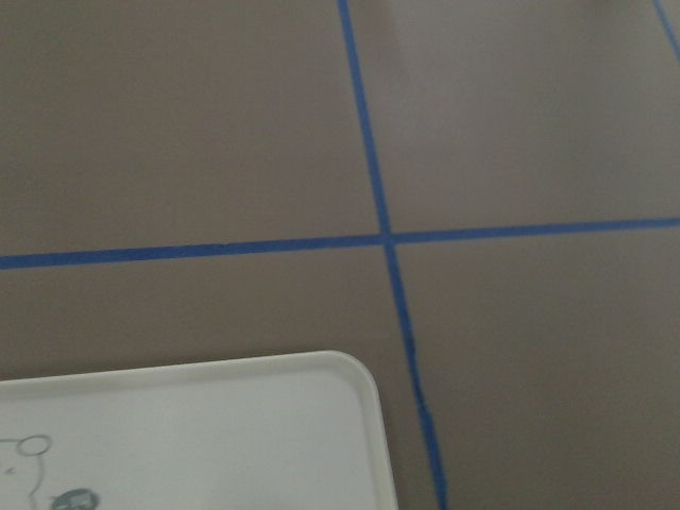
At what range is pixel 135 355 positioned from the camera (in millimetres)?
346

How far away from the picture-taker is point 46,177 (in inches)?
14.72

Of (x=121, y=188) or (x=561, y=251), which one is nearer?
(x=121, y=188)

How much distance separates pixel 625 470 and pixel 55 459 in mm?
416

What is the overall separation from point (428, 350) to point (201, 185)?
0.224 metres

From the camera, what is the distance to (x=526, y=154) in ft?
1.548

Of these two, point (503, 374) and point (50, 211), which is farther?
point (503, 374)

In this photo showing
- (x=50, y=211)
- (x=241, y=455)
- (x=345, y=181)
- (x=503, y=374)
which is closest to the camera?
(x=241, y=455)

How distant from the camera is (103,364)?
0.340m

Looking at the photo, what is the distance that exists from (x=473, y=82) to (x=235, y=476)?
410 millimetres

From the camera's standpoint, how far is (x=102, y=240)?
367 millimetres

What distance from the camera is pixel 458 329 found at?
400 millimetres

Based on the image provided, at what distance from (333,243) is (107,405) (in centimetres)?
20.0

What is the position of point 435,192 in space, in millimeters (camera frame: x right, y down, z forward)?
(84, -58, 438)

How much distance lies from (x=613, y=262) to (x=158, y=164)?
406mm

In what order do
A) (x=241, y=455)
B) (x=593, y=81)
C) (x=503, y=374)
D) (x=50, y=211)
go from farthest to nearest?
(x=593, y=81) → (x=503, y=374) → (x=50, y=211) → (x=241, y=455)

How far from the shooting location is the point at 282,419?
35.0 cm

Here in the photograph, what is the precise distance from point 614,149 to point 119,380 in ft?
1.622

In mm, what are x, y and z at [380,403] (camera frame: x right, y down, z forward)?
(30, 108, 369)

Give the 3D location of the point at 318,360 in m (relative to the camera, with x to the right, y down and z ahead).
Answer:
(-0.016, 0.076, 0.364)

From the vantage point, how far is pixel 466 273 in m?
0.418

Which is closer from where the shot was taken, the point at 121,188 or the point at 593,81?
the point at 121,188

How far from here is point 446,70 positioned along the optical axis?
0.486 m
